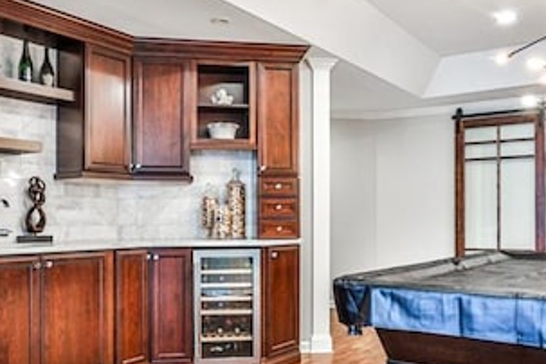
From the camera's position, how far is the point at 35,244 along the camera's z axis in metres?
3.43

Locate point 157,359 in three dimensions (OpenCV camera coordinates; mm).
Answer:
(-815, 1251, 3940)

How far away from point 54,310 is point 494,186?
5.30 meters

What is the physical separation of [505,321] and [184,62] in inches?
123

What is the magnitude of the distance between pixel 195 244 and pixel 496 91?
12.7 ft

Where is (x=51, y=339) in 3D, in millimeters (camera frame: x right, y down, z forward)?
(-1316, 936, 3314)

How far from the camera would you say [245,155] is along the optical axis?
15.4 ft

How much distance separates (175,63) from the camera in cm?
435

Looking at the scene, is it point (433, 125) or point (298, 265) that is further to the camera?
point (433, 125)

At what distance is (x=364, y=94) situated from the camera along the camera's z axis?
20.7 ft

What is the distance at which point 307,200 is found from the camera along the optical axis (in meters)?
4.79

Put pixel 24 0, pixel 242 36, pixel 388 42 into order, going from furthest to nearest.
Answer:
pixel 388 42, pixel 242 36, pixel 24 0

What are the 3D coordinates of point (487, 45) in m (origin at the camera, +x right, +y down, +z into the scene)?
(2.14, -1.35, 5.85)

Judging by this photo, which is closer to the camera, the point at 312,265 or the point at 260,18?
the point at 260,18

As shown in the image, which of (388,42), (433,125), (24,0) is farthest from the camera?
(433,125)

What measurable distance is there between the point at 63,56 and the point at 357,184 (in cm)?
452

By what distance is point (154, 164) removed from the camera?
4.27 metres

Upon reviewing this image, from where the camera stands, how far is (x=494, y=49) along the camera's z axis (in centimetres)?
595

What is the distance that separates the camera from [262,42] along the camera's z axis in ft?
14.4

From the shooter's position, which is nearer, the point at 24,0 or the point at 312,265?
the point at 24,0

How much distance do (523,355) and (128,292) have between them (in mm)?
2563

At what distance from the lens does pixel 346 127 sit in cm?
772

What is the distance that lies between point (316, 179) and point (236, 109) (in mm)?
894
